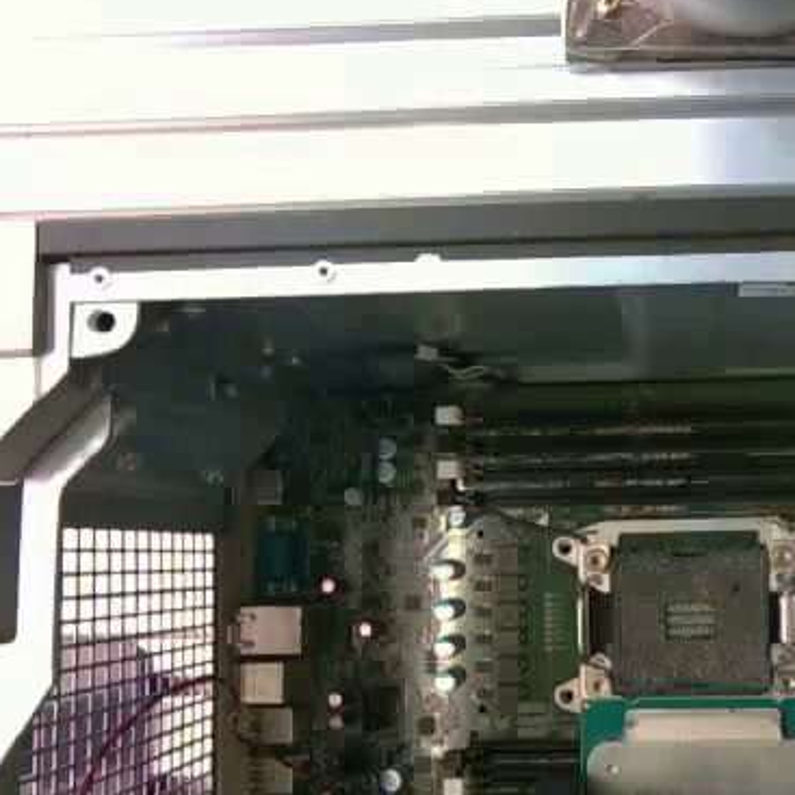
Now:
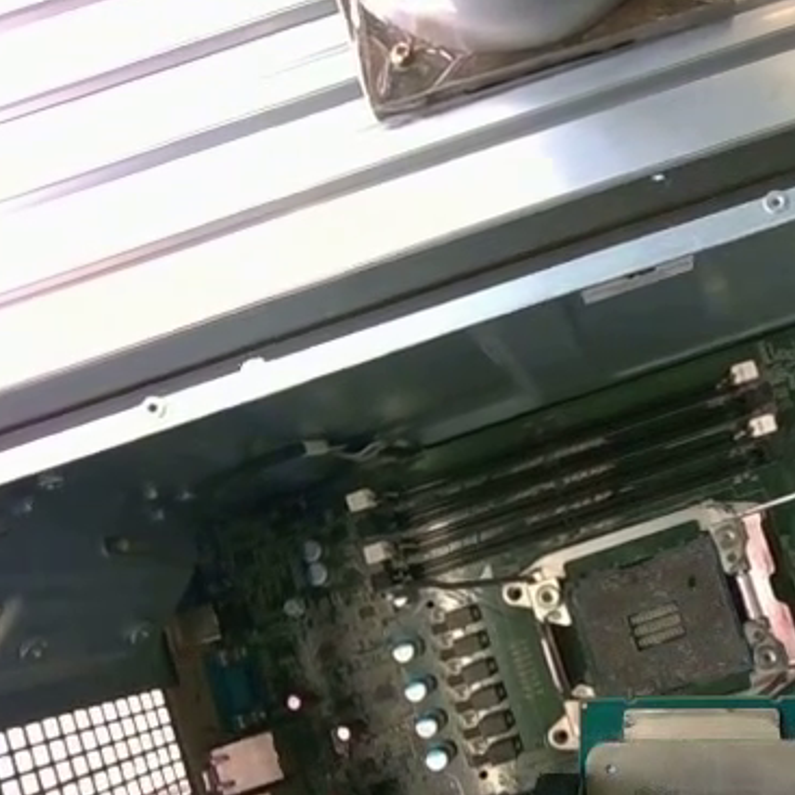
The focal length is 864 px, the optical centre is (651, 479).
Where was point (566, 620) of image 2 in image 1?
[605, 588]
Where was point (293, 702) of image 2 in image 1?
[327, 586]
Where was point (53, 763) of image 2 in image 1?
[109, 573]
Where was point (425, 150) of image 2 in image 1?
[604, 103]
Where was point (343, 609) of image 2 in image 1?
[398, 513]
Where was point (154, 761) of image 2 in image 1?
[191, 600]
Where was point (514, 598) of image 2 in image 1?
[562, 553]
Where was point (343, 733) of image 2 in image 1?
[365, 629]
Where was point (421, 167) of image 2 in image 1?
[593, 118]
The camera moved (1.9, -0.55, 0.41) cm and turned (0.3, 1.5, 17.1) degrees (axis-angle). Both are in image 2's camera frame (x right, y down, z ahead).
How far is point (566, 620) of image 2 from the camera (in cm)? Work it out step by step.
In image 1: (605, 588)
Lens distortion: small
Corrected for the turn = (605, 588) rotated by (-0.3, -1.5, -17.1) degrees = (617, 605)
Shift in x = 617 - 566 = 51 px
Pixels from centre = 617 - 651 = -34 px
Depth = (focal length * move right - pixels from centre * move ahead) / shift = (864 * 1.9 - (-34) * 0.41) / 51 = (1641.6 - (-13.94)) / 51 = 1655.54 / 51 = 32.5 cm
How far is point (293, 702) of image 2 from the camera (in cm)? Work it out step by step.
In image 1: (327, 586)
Lens distortion: small
Corrected for the turn = (327, 586) rotated by (-0.3, -1.5, -17.1) degrees = (348, 686)
Shift in x = 348 - 293 = 55 px
Pixels from centre = 348 - 651 = -303 px
Depth = (focal length * move right - pixels from centre * move ahead) / shift = (864 * 1.9 - (-303) * 0.41) / 55 = (1641.6 - (-124.23)) / 55 = 1765.83 / 55 = 32.1 cm
